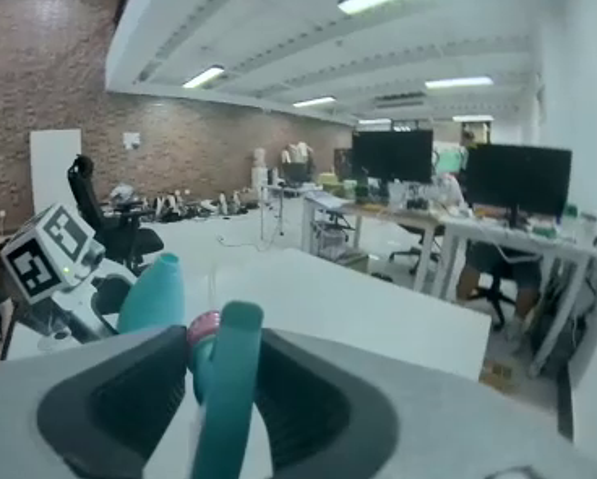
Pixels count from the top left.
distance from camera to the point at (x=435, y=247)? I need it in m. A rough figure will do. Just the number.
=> 2.70
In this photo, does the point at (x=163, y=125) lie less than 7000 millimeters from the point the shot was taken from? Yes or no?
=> yes
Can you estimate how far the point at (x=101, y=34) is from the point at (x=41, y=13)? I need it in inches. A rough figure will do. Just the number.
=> 47
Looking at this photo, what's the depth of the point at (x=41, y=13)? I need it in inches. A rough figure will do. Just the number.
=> 58
